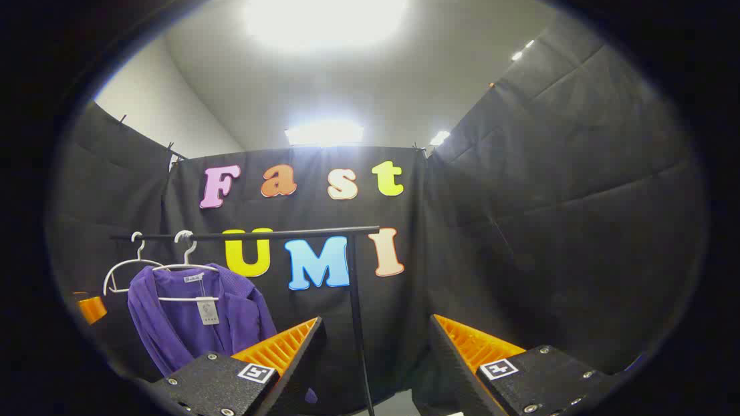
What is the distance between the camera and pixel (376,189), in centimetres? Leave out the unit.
138.0

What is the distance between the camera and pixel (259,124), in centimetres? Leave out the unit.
272.2

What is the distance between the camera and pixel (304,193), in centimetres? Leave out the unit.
129.0

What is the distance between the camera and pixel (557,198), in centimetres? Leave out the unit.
42.9

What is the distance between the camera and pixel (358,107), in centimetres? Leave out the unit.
269.1

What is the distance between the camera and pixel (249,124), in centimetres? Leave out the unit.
264.6

